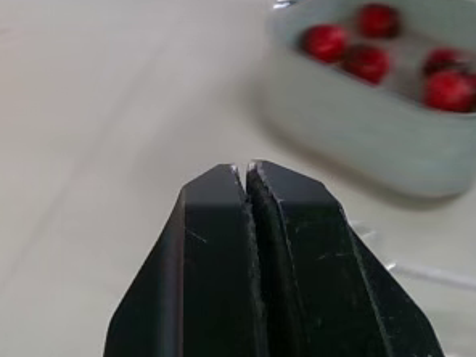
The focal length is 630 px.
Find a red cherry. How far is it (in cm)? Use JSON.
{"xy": [367, 63], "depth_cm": 39.9}
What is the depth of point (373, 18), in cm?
45.2
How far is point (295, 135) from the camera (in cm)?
39.4
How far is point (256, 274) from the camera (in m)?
0.066
